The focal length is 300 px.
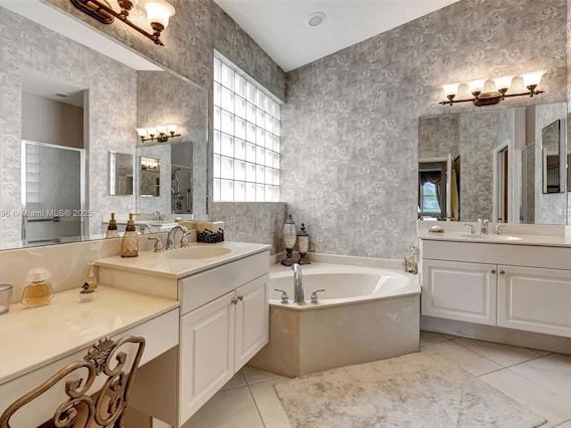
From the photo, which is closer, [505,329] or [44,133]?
[44,133]

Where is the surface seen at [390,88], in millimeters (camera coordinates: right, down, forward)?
(1050, -1250, 2992)

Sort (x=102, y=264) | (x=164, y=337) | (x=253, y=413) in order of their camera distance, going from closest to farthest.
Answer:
(x=164, y=337) < (x=102, y=264) < (x=253, y=413)

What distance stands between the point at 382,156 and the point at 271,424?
248 cm

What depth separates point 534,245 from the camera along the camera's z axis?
2107 mm

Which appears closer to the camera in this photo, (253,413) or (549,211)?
(253,413)

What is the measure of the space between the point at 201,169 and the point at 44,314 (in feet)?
4.64

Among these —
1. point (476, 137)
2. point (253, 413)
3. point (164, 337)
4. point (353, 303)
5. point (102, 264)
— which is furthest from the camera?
point (476, 137)

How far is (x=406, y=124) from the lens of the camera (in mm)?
2941

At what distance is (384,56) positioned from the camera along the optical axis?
301cm

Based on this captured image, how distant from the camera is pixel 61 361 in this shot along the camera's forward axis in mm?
793

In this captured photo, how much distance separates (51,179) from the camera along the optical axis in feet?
4.16

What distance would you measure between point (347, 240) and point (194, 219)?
5.61 ft

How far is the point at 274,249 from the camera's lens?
3.33m

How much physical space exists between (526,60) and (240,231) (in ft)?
9.38

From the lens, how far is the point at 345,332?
2104 mm

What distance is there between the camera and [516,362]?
2.16 metres

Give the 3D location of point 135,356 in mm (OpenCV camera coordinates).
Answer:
(-500, 473, 997)

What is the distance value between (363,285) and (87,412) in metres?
2.45

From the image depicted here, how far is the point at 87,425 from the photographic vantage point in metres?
0.82

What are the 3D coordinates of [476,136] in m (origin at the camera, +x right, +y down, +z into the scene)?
(1.72, -0.71, 2.71)

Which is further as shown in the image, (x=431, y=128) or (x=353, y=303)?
(x=431, y=128)

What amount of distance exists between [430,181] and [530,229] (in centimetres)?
88
